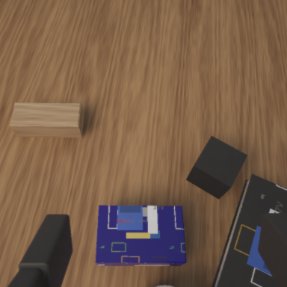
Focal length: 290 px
(1) Is the box at (141, 236) farther from the camera than the block at (47, 119)?
Solution: no
(2) closer one? point (200, 12) / the cube at (217, 167)
Solution: The cube at (217, 167) is closer.
(3) The block at (47, 119) and the box at (141, 236): distance?
Solution: Looks like 14.6 centimetres.
(4) Report the depth value at point (157, 251).
Solution: 22.5 centimetres.
(5) Where along the depth axis is point (118, 271), counting from the camera?
Solution: I'd estimate 24.7 centimetres.
